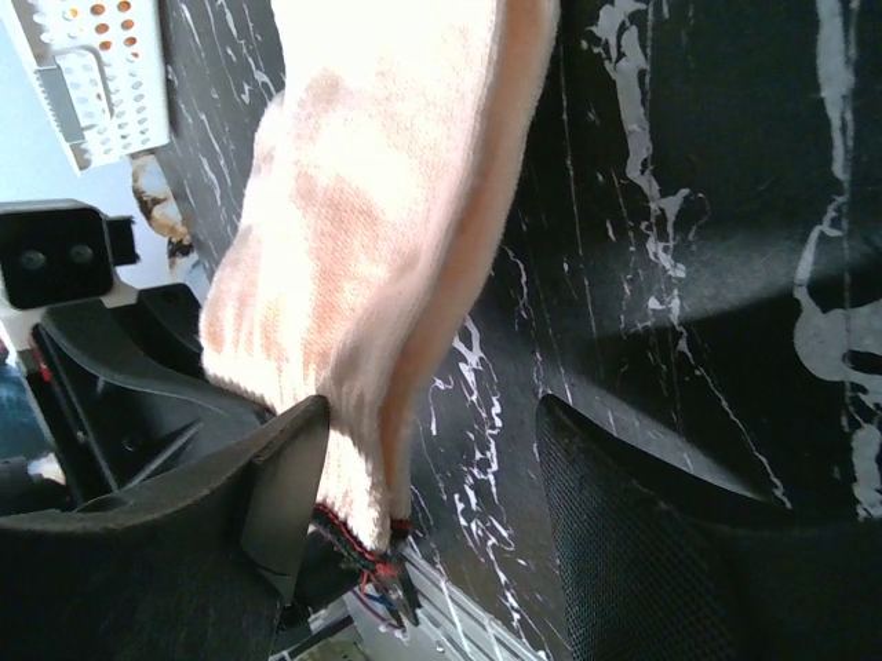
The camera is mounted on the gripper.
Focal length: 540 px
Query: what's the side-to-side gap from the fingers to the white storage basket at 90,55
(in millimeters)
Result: 230 millimeters left
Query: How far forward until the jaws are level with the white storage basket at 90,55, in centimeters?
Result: 28.6 centimeters
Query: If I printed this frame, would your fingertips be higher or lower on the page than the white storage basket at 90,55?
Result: lower
